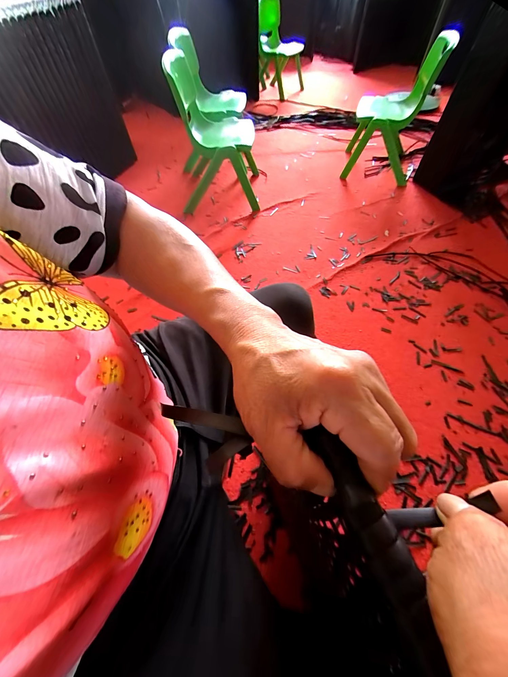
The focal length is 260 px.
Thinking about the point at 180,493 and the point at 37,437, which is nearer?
the point at 37,437

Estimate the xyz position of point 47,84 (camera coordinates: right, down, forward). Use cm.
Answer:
(-96.5, -118.7, 122.6)

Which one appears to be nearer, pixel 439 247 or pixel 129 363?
pixel 129 363

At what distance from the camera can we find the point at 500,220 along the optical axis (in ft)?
4.013

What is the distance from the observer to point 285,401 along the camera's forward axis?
125 millimetres

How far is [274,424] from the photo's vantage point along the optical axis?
125 millimetres

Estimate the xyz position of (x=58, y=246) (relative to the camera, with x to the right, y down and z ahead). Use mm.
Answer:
(-142, -67, 191)

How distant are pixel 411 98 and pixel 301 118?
2.572ft

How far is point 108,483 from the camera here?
0.536 feet

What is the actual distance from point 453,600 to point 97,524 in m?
0.172

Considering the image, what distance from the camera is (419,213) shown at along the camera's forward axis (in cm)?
127.6

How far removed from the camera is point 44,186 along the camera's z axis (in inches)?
6.89

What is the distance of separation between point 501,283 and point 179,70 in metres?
1.647

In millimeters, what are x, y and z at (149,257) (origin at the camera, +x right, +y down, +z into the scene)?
(-87, -67, 217)

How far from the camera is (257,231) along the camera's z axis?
4.189ft

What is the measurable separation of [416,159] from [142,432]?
2013 millimetres

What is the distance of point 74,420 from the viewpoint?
0.498 feet

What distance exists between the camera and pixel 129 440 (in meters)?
0.186

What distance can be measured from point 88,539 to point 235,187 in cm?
150.2

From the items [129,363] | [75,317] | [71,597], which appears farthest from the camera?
[129,363]

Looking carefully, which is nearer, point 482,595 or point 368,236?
point 482,595

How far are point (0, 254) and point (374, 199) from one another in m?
1.543

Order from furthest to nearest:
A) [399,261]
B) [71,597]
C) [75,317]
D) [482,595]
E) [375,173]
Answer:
1. [375,173]
2. [399,261]
3. [75,317]
4. [71,597]
5. [482,595]
